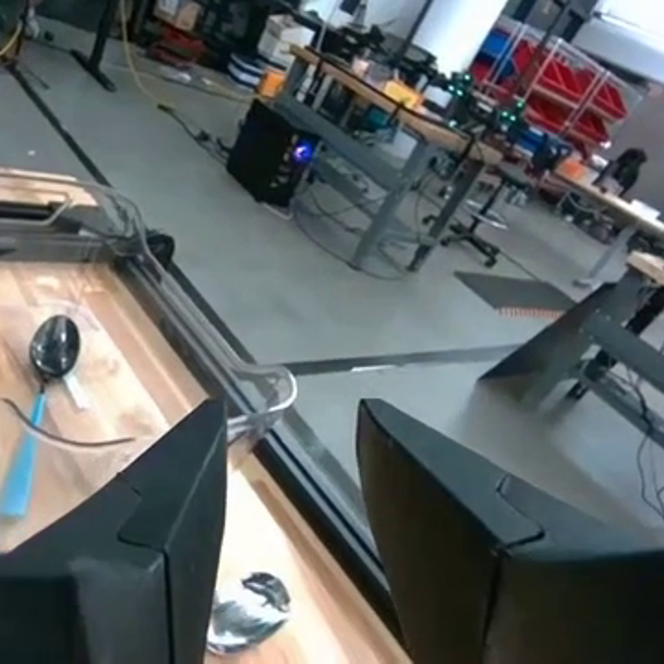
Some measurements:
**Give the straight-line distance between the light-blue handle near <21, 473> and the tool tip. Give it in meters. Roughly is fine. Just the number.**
0.29

